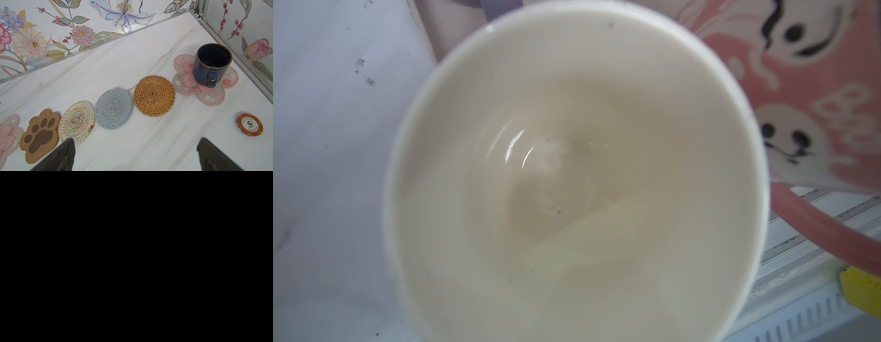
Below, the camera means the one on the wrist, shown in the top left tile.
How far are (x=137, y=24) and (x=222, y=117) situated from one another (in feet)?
1.331

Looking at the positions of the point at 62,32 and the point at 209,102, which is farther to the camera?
the point at 62,32

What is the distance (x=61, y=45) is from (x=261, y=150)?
63.5 centimetres

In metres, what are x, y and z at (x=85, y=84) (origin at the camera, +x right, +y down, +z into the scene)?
(-0.164, -0.005, 0.401)

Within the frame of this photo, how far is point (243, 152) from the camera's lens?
246 mm

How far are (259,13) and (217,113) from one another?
9.82 inches

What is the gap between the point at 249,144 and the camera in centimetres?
24.9

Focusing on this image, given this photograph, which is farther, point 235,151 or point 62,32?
point 62,32

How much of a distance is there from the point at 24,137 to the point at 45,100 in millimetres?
104

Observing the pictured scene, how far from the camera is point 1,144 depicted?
368mm

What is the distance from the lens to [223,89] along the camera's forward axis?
0.982ft

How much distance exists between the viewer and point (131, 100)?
13.11 inches

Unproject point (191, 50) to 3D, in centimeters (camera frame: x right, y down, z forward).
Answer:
(16.4, -10.0, 37.1)

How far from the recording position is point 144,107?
0.322 meters

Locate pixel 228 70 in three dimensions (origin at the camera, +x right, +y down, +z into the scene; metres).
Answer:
(0.231, -0.036, 0.314)

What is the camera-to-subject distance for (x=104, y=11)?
42.9 centimetres

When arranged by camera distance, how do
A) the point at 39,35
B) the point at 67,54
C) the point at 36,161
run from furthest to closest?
the point at 67,54
the point at 39,35
the point at 36,161

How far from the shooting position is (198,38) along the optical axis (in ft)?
1.259

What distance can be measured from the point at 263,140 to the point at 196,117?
0.116m

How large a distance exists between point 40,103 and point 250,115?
0.560 meters

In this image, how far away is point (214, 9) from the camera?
42.7 centimetres

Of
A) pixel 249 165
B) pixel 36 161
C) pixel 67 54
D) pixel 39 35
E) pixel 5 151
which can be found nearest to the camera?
pixel 249 165

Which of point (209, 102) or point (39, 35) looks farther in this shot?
point (39, 35)
